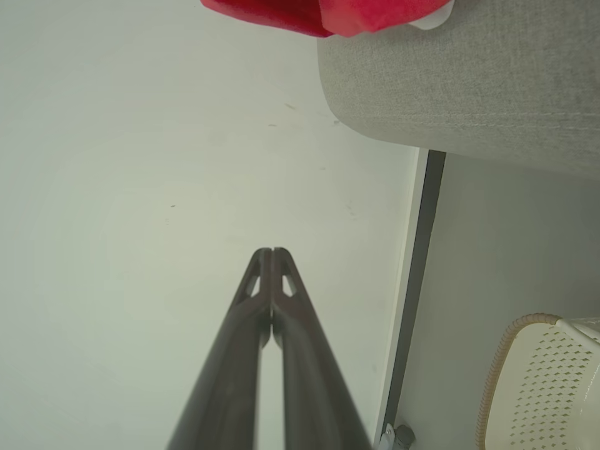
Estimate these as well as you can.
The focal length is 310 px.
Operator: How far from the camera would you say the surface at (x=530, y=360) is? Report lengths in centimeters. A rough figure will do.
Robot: roughly 40 cm
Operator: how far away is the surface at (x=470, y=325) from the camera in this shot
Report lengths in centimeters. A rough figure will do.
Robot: roughly 65 cm
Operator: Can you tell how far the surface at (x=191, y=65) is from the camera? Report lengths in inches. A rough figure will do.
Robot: roughly 21 in
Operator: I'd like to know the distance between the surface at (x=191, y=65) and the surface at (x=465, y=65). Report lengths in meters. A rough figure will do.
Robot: roughly 0.49 m
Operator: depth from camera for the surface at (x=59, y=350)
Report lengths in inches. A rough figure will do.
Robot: roughly 26 in
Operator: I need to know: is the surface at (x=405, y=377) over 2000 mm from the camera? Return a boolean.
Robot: false
